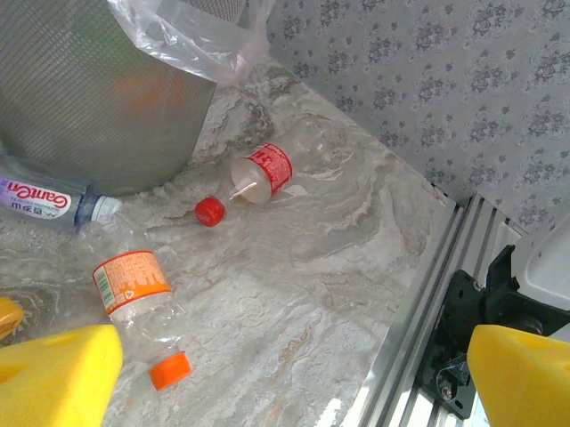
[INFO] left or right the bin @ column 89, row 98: Left.
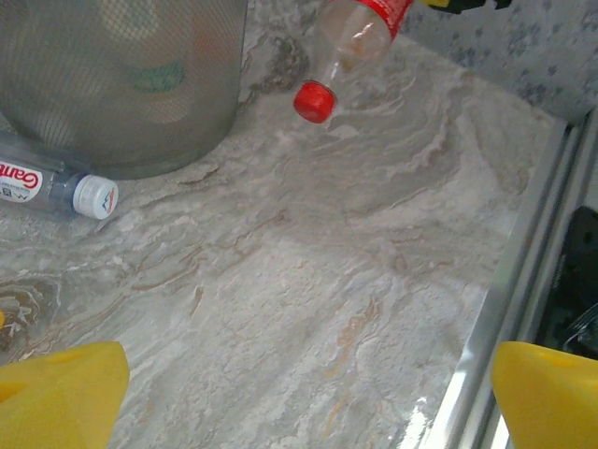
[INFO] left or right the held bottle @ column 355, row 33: Right.
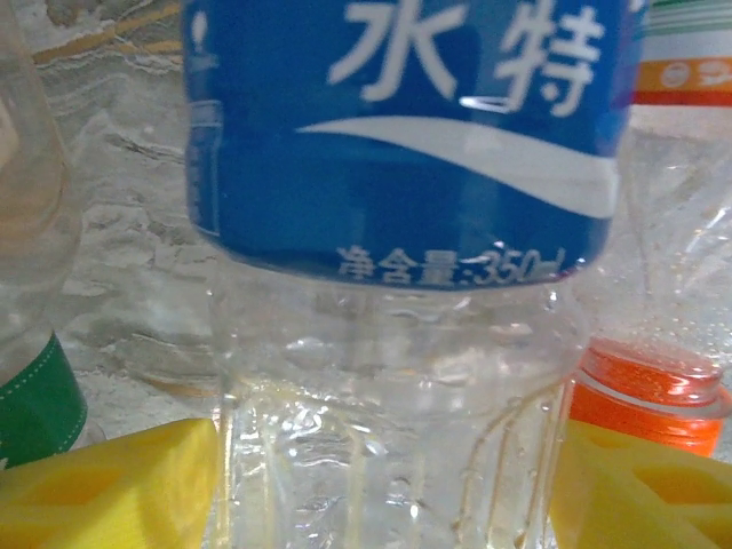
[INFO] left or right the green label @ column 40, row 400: Left.
